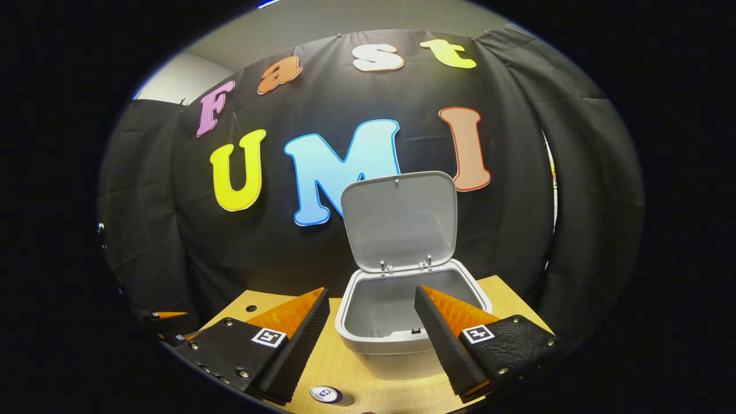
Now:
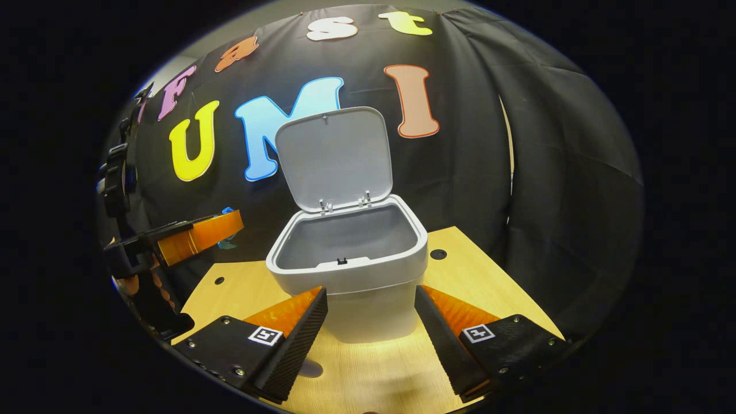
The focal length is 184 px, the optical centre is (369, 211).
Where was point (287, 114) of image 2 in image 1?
[342, 158]
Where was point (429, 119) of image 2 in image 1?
[482, 170]
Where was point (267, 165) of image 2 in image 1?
[318, 211]
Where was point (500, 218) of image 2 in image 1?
[539, 265]
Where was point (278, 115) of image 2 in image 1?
[332, 159]
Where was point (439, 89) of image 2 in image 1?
[489, 133]
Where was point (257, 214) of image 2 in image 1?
[305, 258]
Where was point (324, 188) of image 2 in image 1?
[386, 250]
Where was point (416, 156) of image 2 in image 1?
[467, 208]
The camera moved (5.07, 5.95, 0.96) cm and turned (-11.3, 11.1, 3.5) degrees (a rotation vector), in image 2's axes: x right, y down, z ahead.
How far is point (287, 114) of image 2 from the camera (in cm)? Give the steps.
Same point in image 1: (342, 158)
Lens distortion: too large to triangulate
Estimated depth ≈ 39.4 cm
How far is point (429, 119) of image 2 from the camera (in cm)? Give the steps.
Same point in image 1: (482, 170)
Lens distortion: too large to triangulate
Estimated depth ≈ 46.1 cm
